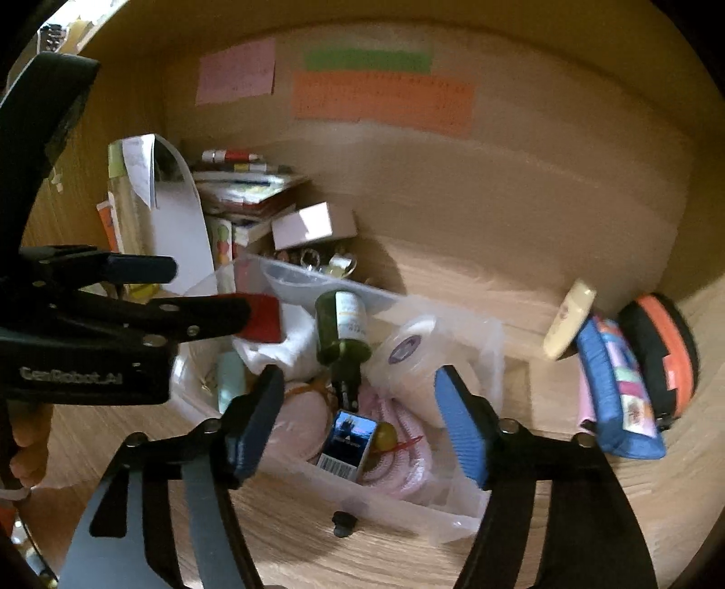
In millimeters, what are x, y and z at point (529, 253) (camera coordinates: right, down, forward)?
(198, -56, 276)

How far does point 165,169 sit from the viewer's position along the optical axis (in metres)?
0.22

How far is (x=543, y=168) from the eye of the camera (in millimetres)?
223

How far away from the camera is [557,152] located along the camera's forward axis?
20.7cm

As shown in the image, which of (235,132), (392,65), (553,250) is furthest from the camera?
(235,132)

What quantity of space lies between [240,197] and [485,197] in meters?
0.25

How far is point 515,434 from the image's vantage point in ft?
0.23

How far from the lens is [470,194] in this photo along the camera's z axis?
270mm

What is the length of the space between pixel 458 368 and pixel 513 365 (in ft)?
0.49

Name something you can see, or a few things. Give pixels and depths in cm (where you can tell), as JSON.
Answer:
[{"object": "clear plastic bin", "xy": [458, 512]}, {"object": "white tape roll", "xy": [410, 349], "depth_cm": 18.6}, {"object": "small blue box", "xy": [346, 442], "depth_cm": 15.0}, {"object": "dark green bottle", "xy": [342, 328], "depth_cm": 19.7}]

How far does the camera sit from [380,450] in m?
0.15

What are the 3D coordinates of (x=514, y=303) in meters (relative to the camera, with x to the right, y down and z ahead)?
(0.196, 0.002, 0.313)

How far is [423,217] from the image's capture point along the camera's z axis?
301 millimetres

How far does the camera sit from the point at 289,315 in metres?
0.23

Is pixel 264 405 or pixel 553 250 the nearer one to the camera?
pixel 264 405

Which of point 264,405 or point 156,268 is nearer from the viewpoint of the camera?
point 264,405

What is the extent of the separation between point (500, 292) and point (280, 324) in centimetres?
25.7

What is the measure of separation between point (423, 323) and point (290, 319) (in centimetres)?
10.9
